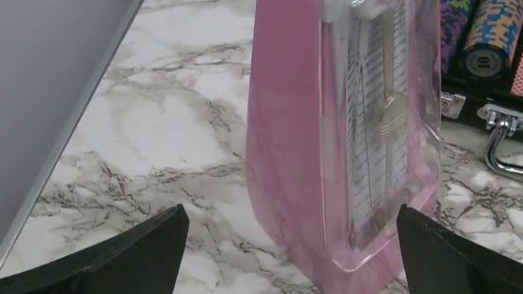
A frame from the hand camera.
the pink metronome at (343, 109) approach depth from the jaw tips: 1.6 cm.
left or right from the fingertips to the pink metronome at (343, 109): Right.
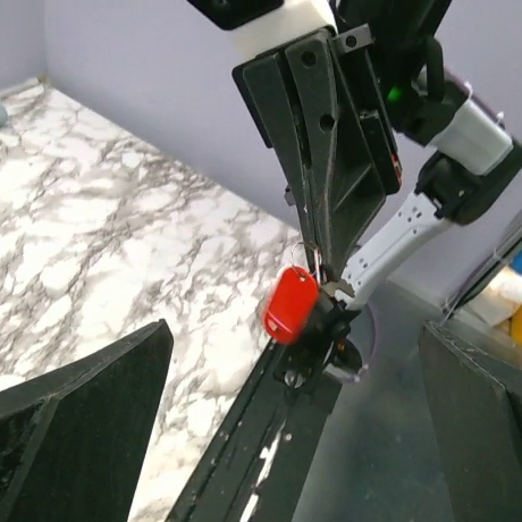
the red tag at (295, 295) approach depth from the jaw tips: 5.5 cm.
